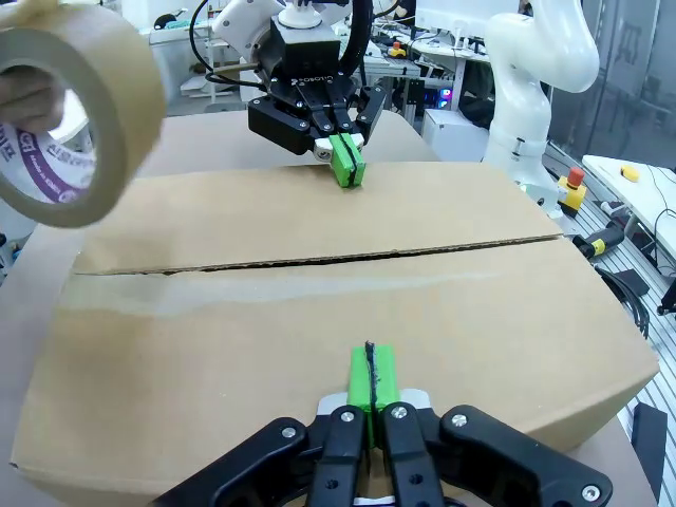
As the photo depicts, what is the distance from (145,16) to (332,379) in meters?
3.506

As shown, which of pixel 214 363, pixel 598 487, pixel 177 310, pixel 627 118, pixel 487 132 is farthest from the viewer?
pixel 627 118

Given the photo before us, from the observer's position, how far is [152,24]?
2.482 metres

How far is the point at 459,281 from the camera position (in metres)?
0.214

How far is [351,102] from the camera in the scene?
31.6 centimetres

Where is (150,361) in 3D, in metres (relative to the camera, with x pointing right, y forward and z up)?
(-0.090, 0.158, -0.042)

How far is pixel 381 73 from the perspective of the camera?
185.2 centimetres

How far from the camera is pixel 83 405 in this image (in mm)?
135

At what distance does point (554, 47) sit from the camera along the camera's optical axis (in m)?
0.445

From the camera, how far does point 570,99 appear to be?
9.121 feet

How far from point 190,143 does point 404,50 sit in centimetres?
197.6

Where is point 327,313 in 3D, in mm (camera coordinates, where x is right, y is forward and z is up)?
(-8, 191, -21)

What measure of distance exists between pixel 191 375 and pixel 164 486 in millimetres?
51

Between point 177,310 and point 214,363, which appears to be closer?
point 214,363

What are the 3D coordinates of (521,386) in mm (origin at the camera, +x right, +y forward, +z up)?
(85, 164, -55)

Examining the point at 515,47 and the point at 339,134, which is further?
the point at 515,47

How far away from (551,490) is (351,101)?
0.319 m

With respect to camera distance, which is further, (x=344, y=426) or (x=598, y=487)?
(x=344, y=426)

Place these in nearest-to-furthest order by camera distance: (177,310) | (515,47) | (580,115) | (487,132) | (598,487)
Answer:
(598,487), (177,310), (515,47), (487,132), (580,115)

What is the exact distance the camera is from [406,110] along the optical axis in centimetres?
206.0

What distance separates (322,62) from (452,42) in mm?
2150

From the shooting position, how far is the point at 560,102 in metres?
2.913

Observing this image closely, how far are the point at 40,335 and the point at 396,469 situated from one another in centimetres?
34.9
